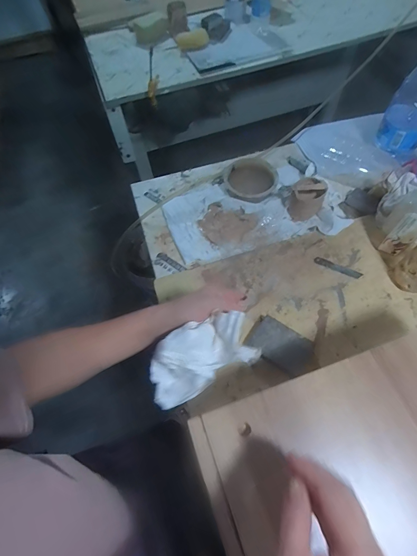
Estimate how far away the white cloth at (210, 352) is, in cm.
39.5
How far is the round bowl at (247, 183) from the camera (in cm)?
71.9
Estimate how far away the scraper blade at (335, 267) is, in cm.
61.8
